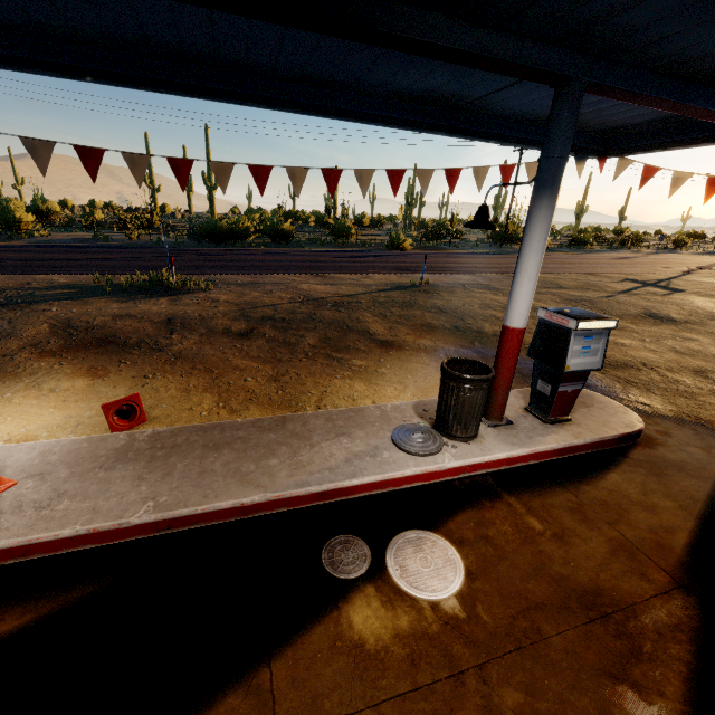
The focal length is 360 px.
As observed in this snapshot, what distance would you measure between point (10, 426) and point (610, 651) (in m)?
6.52

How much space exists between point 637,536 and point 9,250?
22.5 metres

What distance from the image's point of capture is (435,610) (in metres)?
2.72

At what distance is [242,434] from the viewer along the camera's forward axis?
14.2ft

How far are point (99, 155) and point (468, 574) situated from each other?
6.11m

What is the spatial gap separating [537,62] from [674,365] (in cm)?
753

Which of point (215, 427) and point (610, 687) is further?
point (215, 427)

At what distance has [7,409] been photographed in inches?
187

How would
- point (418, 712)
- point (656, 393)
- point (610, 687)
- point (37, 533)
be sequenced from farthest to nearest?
point (656, 393) → point (37, 533) → point (610, 687) → point (418, 712)

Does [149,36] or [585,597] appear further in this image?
[149,36]

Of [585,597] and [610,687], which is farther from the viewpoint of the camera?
[585,597]

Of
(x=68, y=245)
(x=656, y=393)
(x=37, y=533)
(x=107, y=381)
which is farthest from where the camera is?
(x=68, y=245)

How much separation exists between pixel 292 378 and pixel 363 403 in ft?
4.57

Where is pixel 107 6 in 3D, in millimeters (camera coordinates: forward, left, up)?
(3131, 2187, 3077)

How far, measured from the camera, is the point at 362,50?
12.0 feet

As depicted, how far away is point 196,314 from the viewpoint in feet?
28.4

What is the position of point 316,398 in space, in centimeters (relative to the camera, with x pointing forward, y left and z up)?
(562, 64, -64)

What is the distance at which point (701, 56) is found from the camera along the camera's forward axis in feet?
10.8

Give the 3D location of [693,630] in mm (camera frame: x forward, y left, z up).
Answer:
(2705, -2540, -2067)

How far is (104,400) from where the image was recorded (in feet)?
16.8

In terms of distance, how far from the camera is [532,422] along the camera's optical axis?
16.4ft

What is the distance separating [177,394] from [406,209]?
5253 centimetres

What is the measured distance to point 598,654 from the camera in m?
2.51
